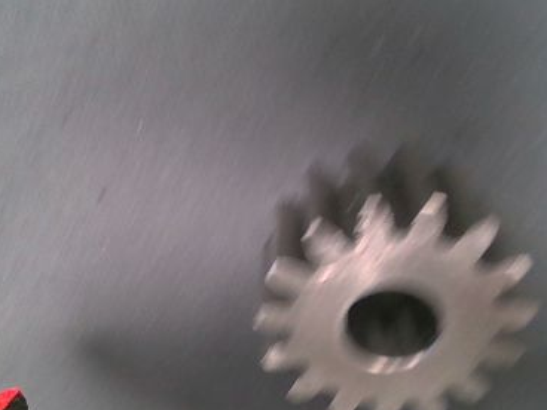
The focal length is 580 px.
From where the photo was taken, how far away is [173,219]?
0.11 m

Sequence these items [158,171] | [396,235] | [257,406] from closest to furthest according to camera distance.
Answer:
[396,235] < [158,171] < [257,406]

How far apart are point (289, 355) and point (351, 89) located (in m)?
0.04

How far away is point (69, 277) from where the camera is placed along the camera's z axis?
11.3cm

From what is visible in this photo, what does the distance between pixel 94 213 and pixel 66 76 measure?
2.5 centimetres

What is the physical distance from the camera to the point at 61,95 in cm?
9.9

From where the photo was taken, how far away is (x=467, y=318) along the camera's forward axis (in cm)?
8.5

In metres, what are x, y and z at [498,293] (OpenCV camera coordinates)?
(0.033, 0.013, 0.084)

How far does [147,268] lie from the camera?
0.366 ft

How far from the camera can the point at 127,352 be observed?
12.0 cm

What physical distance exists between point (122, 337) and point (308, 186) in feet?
0.17

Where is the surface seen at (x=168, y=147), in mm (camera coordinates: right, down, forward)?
(-18, -10, 102)

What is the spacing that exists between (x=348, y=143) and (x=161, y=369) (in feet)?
0.20

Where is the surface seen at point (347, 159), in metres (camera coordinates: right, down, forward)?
(0.013, -0.008, 0.102)

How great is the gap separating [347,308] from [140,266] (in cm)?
4.6

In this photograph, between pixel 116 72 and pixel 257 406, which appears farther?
pixel 257 406

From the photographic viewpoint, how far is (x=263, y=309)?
87mm

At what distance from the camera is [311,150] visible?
102mm

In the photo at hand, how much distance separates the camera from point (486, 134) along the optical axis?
100mm

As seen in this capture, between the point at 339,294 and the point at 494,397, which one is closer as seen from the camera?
the point at 339,294

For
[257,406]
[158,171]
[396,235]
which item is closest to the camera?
[396,235]

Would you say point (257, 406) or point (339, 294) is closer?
point (339, 294)

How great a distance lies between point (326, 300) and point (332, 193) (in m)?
0.02
